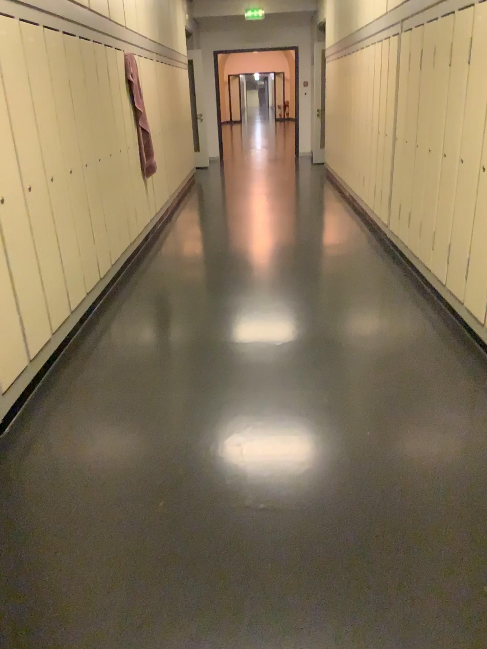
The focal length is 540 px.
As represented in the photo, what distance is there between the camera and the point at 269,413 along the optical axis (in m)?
2.52

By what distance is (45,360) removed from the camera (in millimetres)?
3025

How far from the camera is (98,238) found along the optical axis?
395 centimetres

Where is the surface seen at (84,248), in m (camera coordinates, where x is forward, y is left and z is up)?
(3.57, 1.05, 0.46)

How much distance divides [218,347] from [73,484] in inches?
50.5

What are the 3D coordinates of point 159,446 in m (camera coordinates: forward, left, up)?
(2.32, 0.35, -0.55)

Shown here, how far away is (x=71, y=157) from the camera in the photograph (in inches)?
131

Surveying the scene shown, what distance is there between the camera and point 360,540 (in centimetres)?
178

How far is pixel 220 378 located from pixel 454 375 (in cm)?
120

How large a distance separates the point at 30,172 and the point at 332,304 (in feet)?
6.77

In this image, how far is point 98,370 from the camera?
9.76 ft

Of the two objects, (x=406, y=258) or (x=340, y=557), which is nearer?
(x=340, y=557)

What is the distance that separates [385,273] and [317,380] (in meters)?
1.81

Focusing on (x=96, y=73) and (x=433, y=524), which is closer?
(x=433, y=524)

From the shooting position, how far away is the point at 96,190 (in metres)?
3.91

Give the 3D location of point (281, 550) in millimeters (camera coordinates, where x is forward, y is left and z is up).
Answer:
(1758, -127, -757)

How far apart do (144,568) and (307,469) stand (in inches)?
28.6

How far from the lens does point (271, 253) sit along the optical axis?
4.91 m

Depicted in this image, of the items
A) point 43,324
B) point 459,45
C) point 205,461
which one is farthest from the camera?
point 459,45

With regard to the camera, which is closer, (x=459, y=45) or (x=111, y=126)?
(x=459, y=45)

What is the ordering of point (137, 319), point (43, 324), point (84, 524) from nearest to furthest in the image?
point (84, 524), point (43, 324), point (137, 319)

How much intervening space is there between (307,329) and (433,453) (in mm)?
1315

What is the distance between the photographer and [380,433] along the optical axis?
7.64 feet
